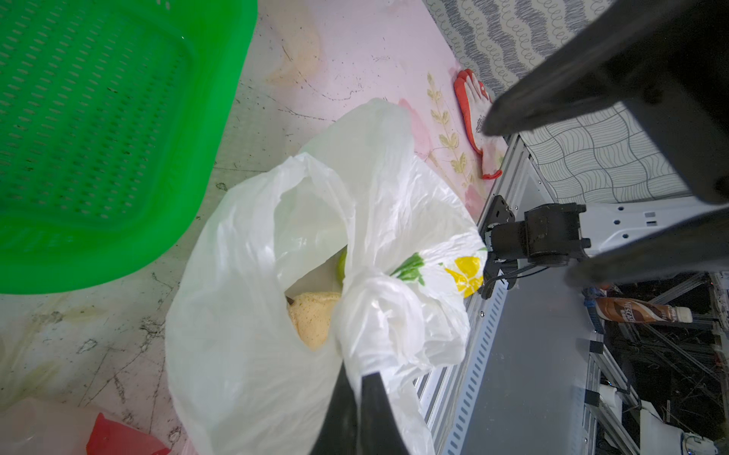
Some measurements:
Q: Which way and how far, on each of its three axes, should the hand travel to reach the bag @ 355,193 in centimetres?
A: 0.2 to the left, then 3.8 up, then 6.7 forward
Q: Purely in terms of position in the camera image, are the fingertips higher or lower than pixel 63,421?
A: higher
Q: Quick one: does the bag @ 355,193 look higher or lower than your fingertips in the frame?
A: higher
